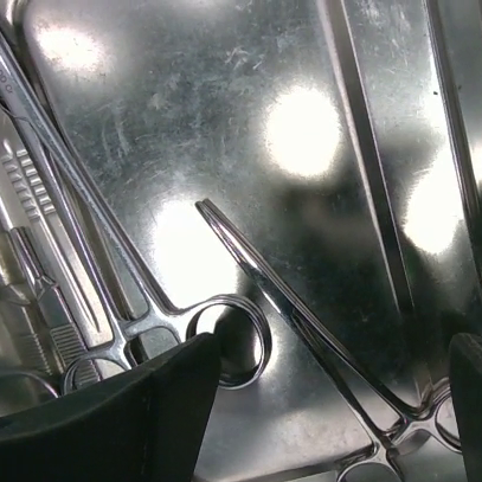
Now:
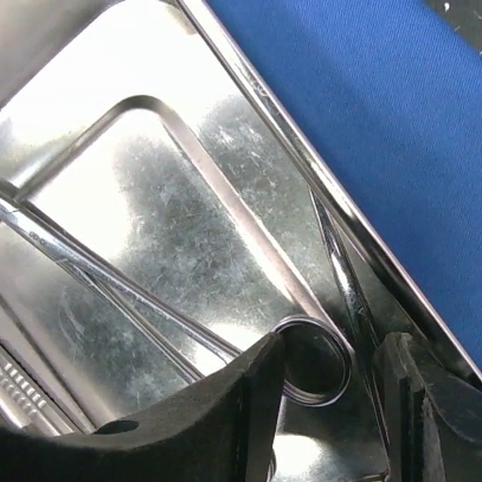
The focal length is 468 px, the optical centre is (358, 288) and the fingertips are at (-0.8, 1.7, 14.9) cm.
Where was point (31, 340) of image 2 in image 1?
[58, 132]
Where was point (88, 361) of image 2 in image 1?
[121, 186]
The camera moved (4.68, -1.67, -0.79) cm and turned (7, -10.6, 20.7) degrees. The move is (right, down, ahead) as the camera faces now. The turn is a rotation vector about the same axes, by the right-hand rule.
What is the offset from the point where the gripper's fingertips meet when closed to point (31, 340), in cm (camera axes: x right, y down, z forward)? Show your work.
In image 1: (58, 132)
Lens distortion: small
Without the rotation = (58, 132) rotated by (-7, 10.6, -20.7) degrees = (150, 291)
Shift in x = 150 − 31 = 119 px
Pixels from centre = 150 − 358 = -208 px
Depth = (focal length × move right − pixels from centre × move ahead) ÷ shift = (468 × 4.68 − (-208) × (-0.79)) ÷ 119 = (2190.24 − 164.32) ÷ 119 = 2025.92 ÷ 119 = 17.0 cm
Right of the camera ≈ -12.0 cm
Down from the camera ≈ 1.9 cm
Offset = (right, down, depth) − fingertips = (-12.0, 1.9, 17.0) − (-0.8, 1.7, 14.9) = (-11.2, 0.2, 2.1) cm
If I closed now, would that point be between the fingertips? no
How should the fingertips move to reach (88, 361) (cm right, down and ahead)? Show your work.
In image 1: (121, 186)
Lens distortion: small
Without the rotation = (121, 186) rotated by (-7, 10.6, -20.7) degrees = (213, 317)
Shift in x = 213 − 88 = 125 px
Pixels from centre = 213 − 358 = -145 px
Depth = (focal length × move right − pixels from centre × move ahead) ÷ shift = (468 × 4.68 − (-145) × (-0.79)) ÷ 125 = (2190.24 − 114.55) ÷ 125 = 2075.69 ÷ 125 = 16.6 cm
Right of the camera = (x − centre x) × depth ÷ focal length = (88 − 358) × 16.6 ÷ 468 = -9.6 cm
Down from the camera = (y − centre y) × depth ÷ focal length = (361 − 288) × 16.6 ÷ 468 = 2.6 cm
Offset = (right, down, depth) − fingertips = (-9.6, 2.6, 16.6) − (-0.8, 1.7, 14.9) = (-8.8, 0.9, 1.7) cm
If I closed now, would that point be between the fingertips? no
